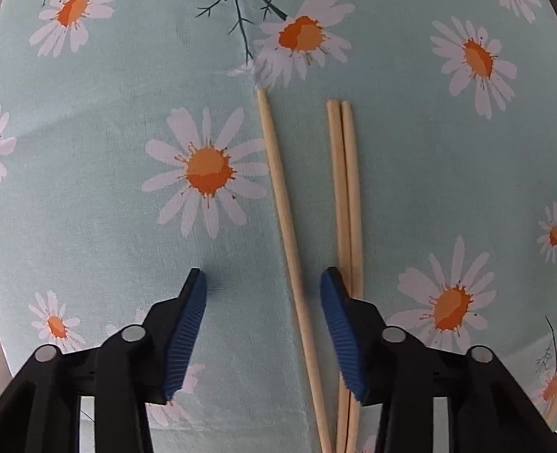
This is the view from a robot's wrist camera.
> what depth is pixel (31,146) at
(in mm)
Around 120 mm
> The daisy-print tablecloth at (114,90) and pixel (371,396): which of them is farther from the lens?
The daisy-print tablecloth at (114,90)
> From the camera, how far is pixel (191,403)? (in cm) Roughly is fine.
Around 13 cm
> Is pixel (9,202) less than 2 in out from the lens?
No
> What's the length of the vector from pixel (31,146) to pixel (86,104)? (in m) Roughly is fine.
Around 0.04 m
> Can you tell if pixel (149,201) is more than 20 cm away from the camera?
No
